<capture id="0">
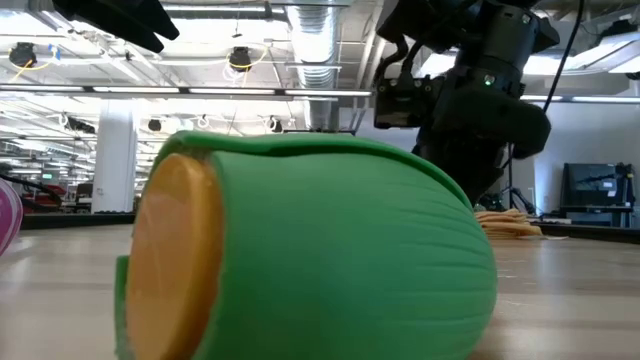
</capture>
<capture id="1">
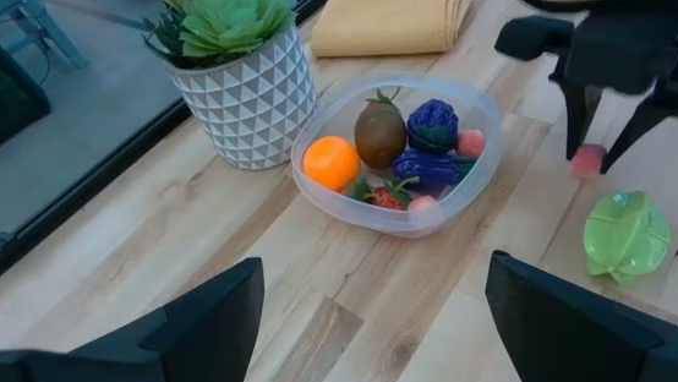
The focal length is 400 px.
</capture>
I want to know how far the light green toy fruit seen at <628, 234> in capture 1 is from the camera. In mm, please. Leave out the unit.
263
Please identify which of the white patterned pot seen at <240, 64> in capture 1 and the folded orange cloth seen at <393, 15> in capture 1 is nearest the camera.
white patterned pot
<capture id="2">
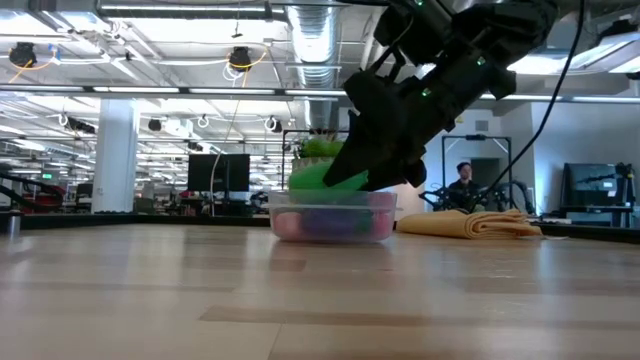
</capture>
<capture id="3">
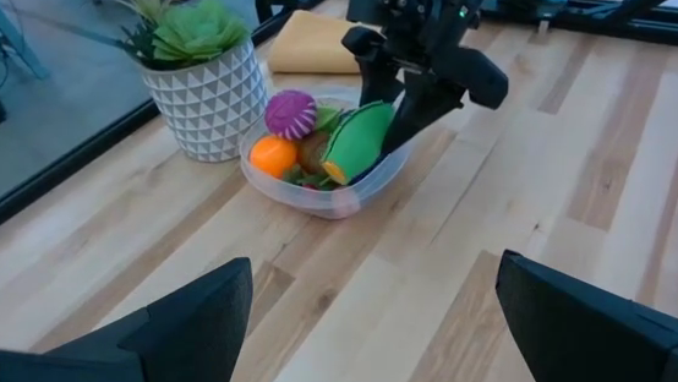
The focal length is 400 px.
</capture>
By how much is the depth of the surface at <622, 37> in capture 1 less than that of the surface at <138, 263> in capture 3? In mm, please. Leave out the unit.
170
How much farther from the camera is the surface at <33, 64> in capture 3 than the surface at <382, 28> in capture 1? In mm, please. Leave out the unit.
2153
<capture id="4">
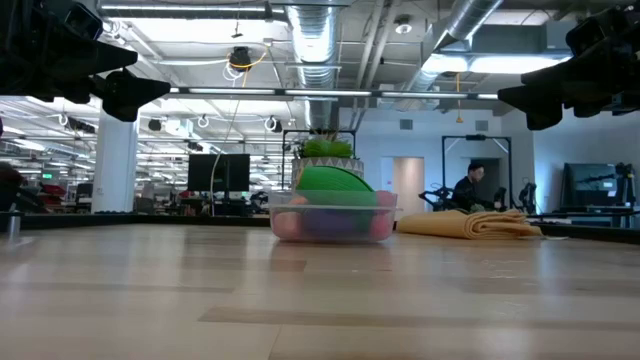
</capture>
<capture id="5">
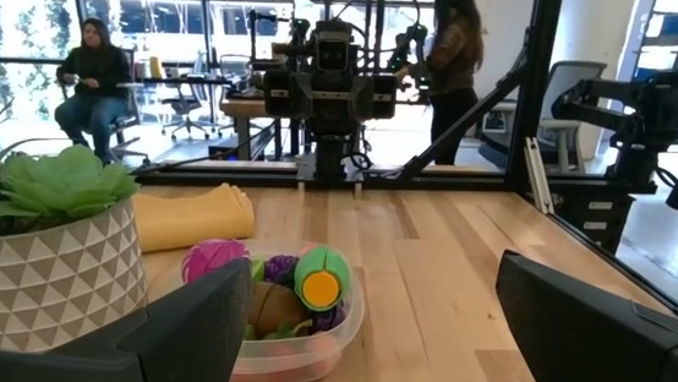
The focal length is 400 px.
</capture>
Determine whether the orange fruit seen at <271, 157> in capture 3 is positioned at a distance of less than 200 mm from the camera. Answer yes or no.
No.
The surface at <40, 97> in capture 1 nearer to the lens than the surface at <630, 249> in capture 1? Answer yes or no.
No.
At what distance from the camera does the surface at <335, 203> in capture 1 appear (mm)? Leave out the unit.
319
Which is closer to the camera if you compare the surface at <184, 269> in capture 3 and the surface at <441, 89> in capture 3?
surface at <441, 89> in capture 3
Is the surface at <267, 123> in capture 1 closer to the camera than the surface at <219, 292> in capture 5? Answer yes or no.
No.
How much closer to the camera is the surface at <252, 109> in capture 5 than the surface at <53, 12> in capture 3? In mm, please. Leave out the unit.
1362
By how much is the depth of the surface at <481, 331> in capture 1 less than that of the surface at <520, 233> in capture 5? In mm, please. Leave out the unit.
314
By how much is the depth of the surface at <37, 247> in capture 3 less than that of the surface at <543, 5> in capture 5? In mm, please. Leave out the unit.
234
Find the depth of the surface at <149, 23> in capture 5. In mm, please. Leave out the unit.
4210
